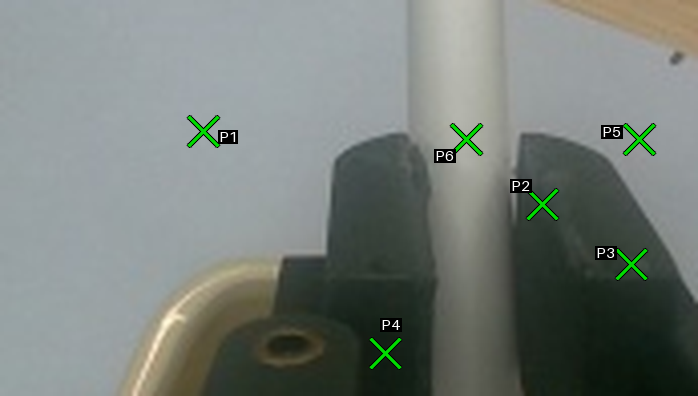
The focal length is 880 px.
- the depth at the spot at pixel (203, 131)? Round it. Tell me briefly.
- Close to 30 centimeters.
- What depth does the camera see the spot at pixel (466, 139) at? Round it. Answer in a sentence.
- It's roughly 10 centimeters from the lens.
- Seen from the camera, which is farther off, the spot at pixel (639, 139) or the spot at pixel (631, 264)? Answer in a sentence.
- It would be the spot at pixel (639, 139).
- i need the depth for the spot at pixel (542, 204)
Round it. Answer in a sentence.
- It's 9 centimeters away.
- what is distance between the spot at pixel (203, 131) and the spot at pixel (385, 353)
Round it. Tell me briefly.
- Roughly 23 centimeters.
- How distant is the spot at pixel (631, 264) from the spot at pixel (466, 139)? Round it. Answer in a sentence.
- I get 3 centimeters.
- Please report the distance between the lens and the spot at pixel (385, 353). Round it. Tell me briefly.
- Roughly 8 centimeters from the viewpoint.
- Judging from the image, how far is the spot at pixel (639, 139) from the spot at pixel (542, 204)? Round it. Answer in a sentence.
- They're about 20 centimeters apart.
